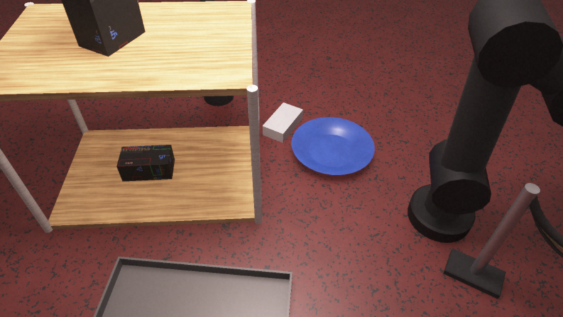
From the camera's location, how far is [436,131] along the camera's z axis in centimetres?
98.1

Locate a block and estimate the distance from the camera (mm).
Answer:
(282, 122), 956 mm

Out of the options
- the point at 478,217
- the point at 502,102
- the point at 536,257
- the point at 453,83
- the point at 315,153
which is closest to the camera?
the point at 502,102

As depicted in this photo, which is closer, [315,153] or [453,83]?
[315,153]

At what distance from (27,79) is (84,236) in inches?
12.46

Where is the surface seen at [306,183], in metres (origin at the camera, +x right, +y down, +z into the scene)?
(0.052, 0.052, 0.866)

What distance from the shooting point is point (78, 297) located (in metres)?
0.688

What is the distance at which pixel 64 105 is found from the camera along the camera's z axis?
103.4 cm

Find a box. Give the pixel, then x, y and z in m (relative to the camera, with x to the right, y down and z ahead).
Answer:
(146, 163), at (-0.266, 0.009, 0.821)

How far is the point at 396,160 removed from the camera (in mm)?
914

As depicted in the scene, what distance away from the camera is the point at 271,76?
112.9 cm

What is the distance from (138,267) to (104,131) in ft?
1.220

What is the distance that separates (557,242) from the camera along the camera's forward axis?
0.584 metres

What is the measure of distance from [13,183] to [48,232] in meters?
0.140

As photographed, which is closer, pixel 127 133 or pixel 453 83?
pixel 127 133

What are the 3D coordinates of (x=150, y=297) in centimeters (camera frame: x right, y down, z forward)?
(-21.6, 22.9, 68.6)

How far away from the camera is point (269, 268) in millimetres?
729

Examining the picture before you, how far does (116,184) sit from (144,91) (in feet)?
1.125

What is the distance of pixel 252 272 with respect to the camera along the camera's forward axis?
70.4 centimetres

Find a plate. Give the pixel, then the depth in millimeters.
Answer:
[333,146], 938 millimeters
